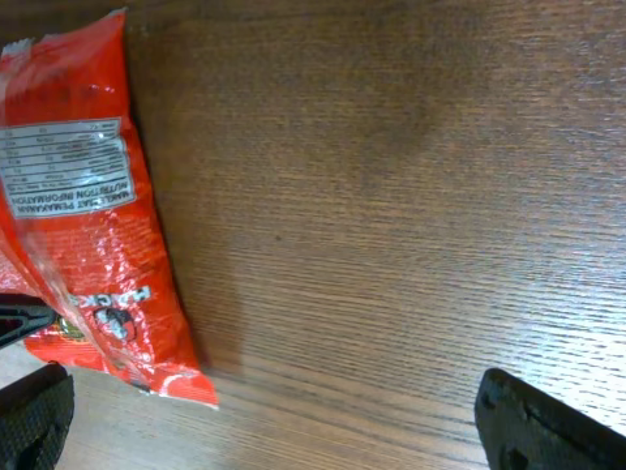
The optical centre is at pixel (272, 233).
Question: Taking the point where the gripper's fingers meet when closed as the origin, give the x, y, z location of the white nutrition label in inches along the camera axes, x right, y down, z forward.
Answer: (-3.0, -2.4, 2.2)

